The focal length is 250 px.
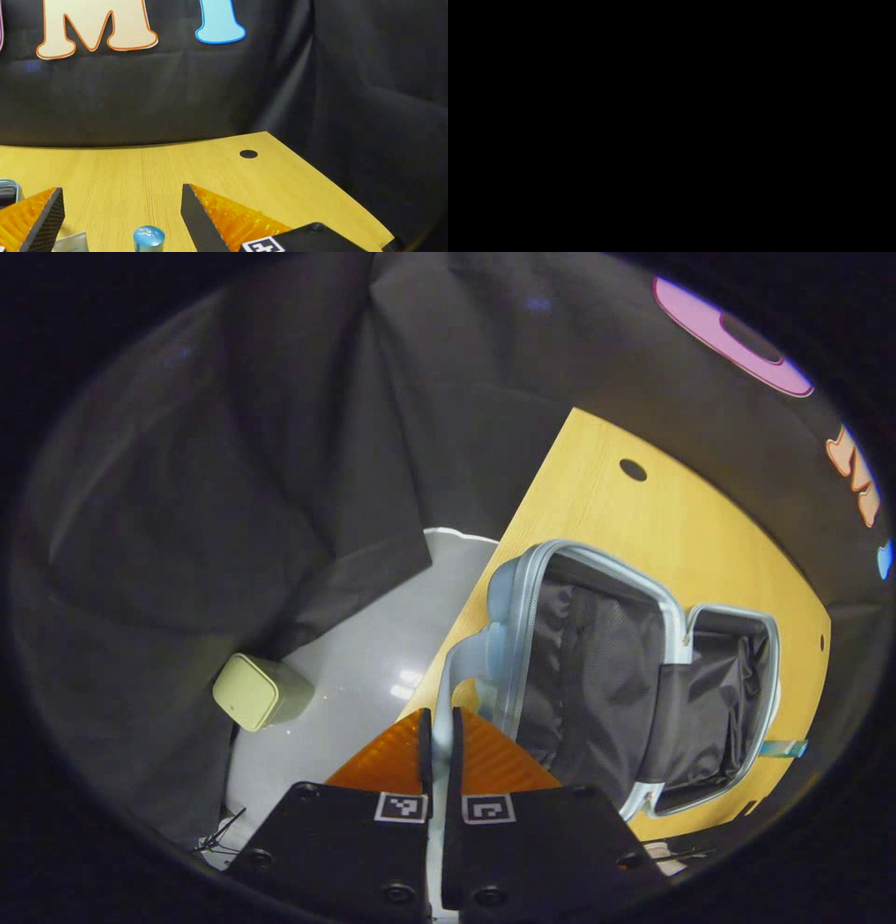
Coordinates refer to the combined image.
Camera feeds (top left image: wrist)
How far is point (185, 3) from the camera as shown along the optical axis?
2.209 feet

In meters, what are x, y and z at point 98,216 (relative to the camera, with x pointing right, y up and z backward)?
(-0.242, -0.234, -0.440)

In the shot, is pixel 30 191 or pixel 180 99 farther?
pixel 180 99

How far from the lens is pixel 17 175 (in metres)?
0.47

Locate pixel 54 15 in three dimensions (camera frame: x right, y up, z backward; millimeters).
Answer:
(-472, 365, -503)

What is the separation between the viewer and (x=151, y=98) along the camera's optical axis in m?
0.72

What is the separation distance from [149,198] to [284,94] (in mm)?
657

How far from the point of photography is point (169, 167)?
672mm

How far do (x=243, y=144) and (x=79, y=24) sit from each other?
0.69 m

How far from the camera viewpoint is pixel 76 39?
56.2 centimetres

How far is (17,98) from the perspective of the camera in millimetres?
536

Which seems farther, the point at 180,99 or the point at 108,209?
the point at 180,99

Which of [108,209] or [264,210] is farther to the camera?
[264,210]

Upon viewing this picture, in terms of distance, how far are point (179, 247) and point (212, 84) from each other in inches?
22.22

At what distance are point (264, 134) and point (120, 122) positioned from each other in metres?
0.53

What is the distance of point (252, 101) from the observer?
2.899 feet

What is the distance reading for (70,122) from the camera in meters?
0.64
